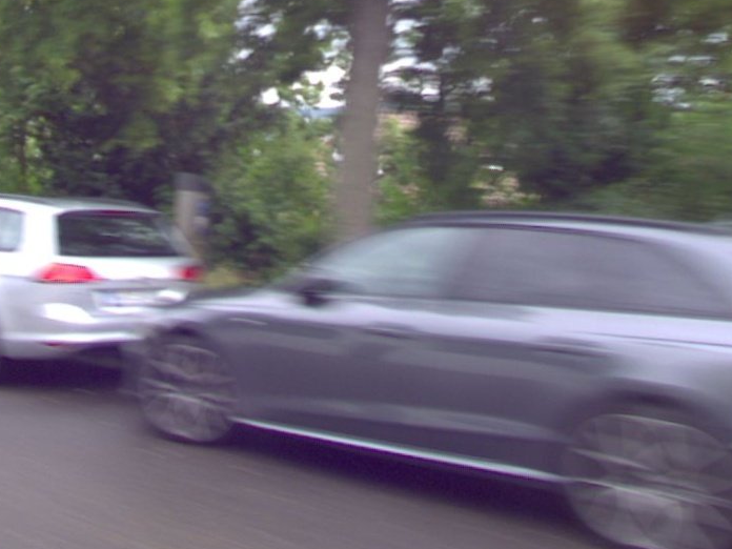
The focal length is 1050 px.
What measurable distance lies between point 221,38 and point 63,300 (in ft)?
11.7

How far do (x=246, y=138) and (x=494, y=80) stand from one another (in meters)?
7.25

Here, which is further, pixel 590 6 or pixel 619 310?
pixel 590 6

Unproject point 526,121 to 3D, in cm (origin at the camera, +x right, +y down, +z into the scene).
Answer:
(211, -201, 1419)

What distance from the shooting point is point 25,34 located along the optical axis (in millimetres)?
12309

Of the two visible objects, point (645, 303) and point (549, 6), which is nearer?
point (645, 303)

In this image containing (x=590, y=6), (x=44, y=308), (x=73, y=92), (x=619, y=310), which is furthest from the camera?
(x=73, y=92)

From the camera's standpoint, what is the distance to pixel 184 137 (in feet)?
57.3

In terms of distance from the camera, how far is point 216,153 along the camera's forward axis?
17.7 metres

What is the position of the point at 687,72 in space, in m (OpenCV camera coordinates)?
(4.01, -2.50, 13.52)

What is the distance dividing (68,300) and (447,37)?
277 inches

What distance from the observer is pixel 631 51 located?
11.9 metres

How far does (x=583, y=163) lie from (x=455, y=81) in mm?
2326

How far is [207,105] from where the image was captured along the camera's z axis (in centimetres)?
1700

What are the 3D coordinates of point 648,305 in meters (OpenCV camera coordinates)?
(1.18, 0.12, 4.64)

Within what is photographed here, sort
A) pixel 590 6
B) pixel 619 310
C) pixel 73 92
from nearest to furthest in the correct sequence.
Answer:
pixel 619 310
pixel 590 6
pixel 73 92

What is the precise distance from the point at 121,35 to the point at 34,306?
725 centimetres

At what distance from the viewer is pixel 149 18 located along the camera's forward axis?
53.8ft

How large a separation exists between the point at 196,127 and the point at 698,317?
45.2ft

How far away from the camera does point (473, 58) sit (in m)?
12.8

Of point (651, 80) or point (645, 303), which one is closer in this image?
point (645, 303)

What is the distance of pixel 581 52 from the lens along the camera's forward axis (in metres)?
13.2

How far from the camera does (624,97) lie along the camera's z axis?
15.7 meters
